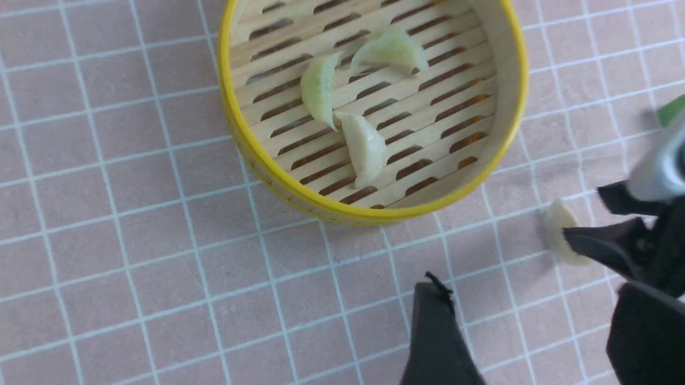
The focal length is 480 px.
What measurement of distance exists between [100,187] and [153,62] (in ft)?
0.33

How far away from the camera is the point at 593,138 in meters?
0.44

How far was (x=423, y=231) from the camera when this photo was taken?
401mm

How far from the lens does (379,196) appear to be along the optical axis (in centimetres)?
35.4

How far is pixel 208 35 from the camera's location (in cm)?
37.4

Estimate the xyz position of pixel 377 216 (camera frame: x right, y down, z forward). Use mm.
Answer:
(22, 13, 332)

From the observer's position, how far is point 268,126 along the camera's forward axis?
0.34 m

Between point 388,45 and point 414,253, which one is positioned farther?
point 414,253

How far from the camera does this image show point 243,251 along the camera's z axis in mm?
370

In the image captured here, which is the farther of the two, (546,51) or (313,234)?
(546,51)

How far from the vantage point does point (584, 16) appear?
1.460ft

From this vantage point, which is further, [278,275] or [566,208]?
[566,208]

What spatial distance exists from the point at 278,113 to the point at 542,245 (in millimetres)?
254

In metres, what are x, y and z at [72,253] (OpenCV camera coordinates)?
(-0.195, 0.039, 0.346)

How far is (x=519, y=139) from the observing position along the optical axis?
0.43 meters

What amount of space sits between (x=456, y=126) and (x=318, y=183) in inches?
4.58

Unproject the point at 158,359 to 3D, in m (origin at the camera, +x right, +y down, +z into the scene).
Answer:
(-0.136, 0.117, 0.353)

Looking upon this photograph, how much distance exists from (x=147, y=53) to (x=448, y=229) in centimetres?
27.4

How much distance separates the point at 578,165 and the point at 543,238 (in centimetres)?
7.5

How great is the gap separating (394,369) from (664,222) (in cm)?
21.9

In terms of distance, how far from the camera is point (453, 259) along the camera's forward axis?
40.6 cm
